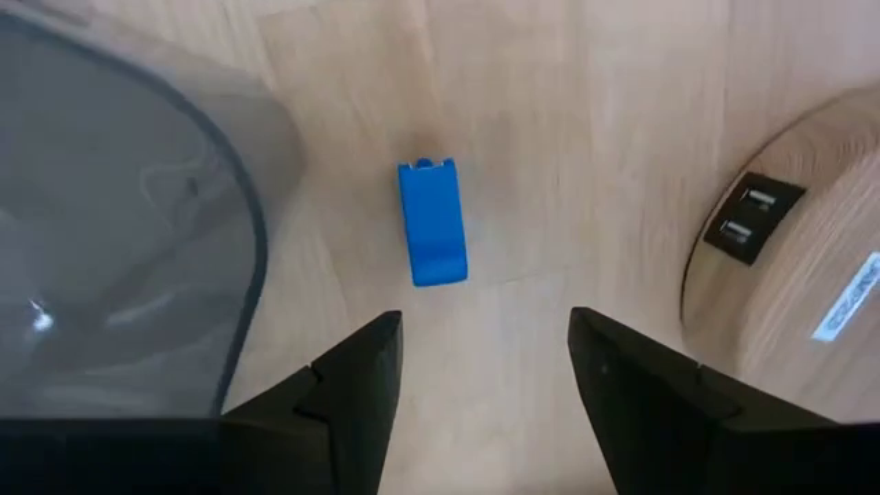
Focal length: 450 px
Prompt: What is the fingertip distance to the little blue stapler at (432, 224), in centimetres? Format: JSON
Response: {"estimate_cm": 3.7}

